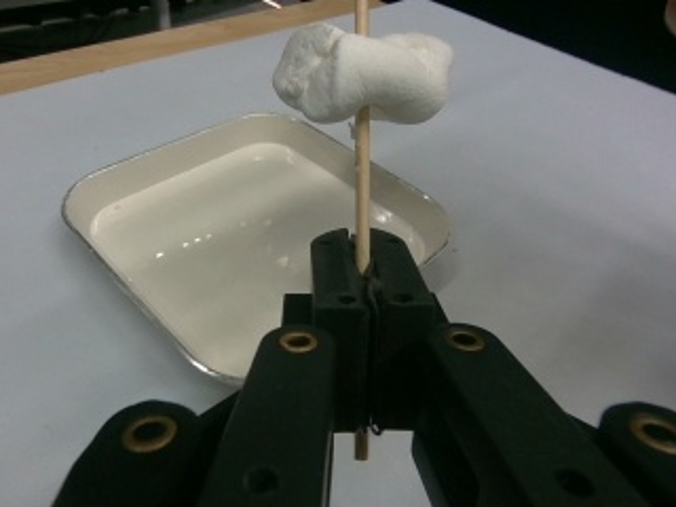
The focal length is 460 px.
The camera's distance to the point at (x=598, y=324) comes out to 228 millimetres.
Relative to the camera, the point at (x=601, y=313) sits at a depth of 232 millimetres.
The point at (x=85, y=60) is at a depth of 390 millimetres.
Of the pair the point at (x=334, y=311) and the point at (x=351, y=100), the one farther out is the point at (x=351, y=100).
